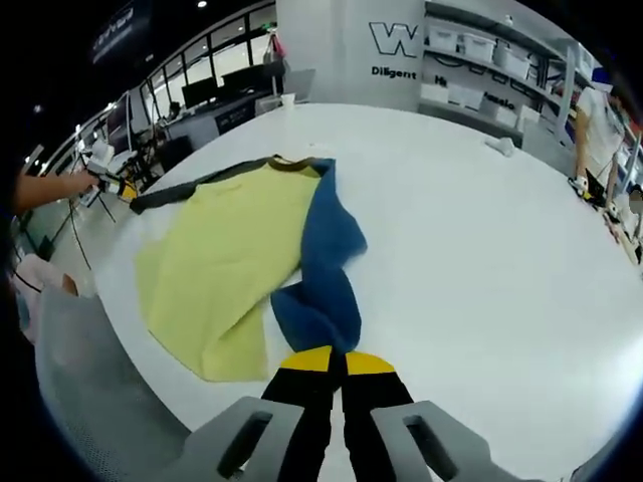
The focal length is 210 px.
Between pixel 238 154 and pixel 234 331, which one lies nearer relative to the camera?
pixel 234 331

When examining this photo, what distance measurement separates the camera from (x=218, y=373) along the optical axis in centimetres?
16.9

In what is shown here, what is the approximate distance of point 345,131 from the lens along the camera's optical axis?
57.1 centimetres

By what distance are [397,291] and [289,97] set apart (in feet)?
3.279

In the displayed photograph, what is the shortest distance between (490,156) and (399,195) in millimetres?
484

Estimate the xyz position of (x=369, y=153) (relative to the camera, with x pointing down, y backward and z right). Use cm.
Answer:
(-23.1, -45.9, 8.4)

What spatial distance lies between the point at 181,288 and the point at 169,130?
9.579 feet

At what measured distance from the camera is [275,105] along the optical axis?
6.422ft

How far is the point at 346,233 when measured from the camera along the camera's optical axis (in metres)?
0.270

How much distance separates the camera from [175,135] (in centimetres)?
180.8

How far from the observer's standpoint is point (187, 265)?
0.259m

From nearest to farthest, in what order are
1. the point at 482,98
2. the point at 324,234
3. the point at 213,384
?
the point at 213,384 → the point at 324,234 → the point at 482,98

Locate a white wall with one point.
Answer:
(342, 50)

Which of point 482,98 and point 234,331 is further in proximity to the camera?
point 482,98

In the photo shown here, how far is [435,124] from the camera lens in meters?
0.678

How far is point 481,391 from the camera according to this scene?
0.464 feet

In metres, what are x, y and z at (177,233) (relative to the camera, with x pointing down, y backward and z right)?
(-0.032, -0.306, -0.280)

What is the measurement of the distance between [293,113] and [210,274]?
81.9 cm
